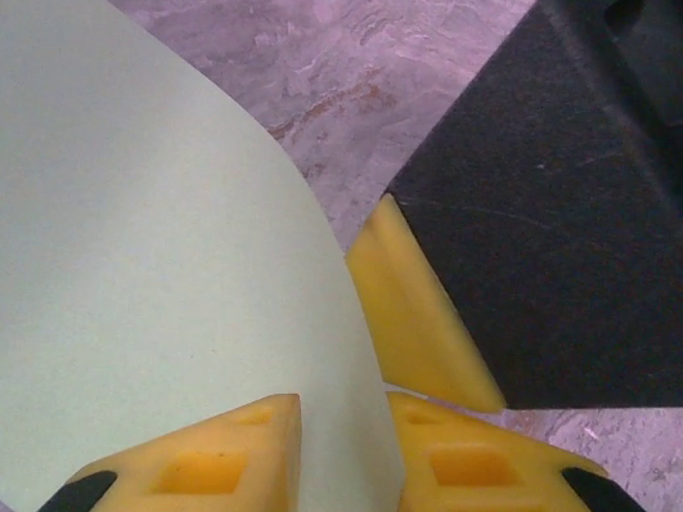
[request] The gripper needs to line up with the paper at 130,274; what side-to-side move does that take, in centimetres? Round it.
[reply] Close to 5 cm left.
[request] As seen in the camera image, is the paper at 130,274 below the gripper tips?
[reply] No.
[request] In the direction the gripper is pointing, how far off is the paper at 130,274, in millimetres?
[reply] Estimated 37 mm.
